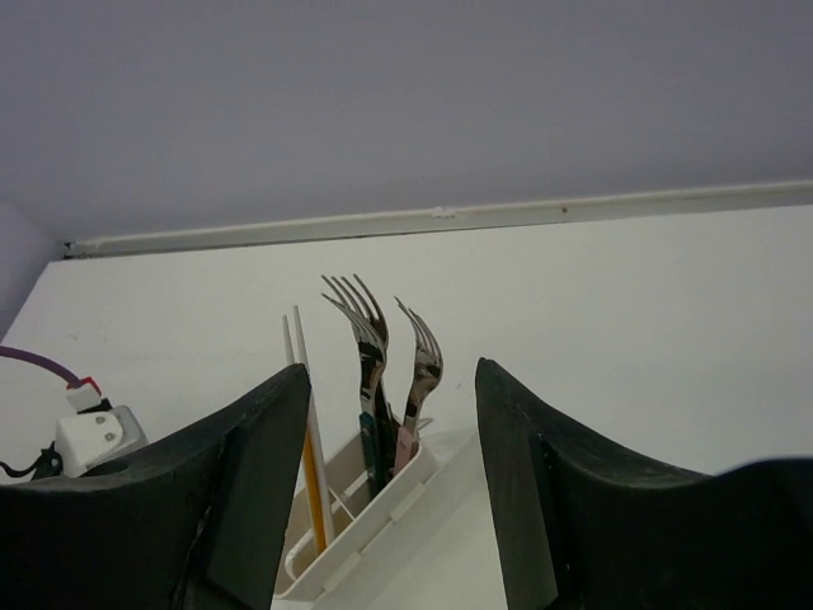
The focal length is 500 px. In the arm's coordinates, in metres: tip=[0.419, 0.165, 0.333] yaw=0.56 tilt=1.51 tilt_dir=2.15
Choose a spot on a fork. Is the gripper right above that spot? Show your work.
Fork: at (427, 375)
Where the gripper would land: (508, 560)
Offset right in the picture ≈ -0.018 m
Offset up in the picture ≈ 0.069 m
Picture right, in the arm's axes = (cos(yaw), sin(yaw)) = (cos(0.56), sin(0.56)) = (0.847, 0.531)
Picture up, in the arm's axes = (-sin(yaw), cos(yaw)) = (-0.531, 0.847)
Move = offset right · picture right + offset up · picture up = -0.018 · (0.847, 0.531) + 0.069 · (-0.531, 0.847) = (-0.052, 0.049) m
Goal = tip + move = (0.419, 0.165) + (-0.052, 0.049) = (0.367, 0.214) m
Length of the move = √((-0.052)² + 0.049²) = 0.071 m
Lined up (within 0.02 m)? 0.071 ≥ 0.02, so no
